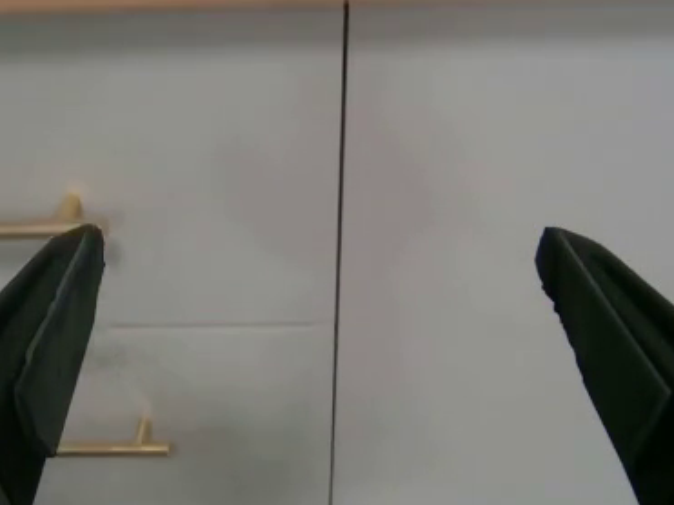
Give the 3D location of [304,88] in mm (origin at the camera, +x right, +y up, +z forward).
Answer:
(-16, 77, 278)

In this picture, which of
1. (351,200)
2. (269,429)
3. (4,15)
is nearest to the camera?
(4,15)

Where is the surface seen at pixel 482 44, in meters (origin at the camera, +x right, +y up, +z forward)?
(0.062, 0.091, 0.266)

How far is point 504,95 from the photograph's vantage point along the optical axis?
284mm

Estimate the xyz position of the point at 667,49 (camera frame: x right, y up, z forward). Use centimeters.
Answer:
(14.2, 8.8, 27.2)

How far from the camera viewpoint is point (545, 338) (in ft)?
1.38

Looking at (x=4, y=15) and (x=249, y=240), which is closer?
(x=4, y=15)

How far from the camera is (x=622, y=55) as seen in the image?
0.893 ft

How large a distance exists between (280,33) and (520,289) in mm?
221

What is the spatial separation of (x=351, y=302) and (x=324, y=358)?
0.196 feet

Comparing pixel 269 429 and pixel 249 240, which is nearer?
pixel 249 240

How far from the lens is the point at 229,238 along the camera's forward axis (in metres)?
0.34

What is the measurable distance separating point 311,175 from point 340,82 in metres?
0.05

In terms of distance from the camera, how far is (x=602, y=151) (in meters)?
0.31

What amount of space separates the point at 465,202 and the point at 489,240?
0.03m

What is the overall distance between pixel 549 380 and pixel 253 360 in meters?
0.22

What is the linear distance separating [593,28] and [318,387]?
294 millimetres

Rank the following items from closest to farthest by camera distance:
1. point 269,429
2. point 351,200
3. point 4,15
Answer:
point 4,15, point 351,200, point 269,429

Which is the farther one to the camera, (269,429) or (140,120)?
(269,429)

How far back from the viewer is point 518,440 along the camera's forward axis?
516 mm

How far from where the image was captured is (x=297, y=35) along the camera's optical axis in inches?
10.21

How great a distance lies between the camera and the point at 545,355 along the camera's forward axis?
433 mm

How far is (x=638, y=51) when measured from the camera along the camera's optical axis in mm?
271
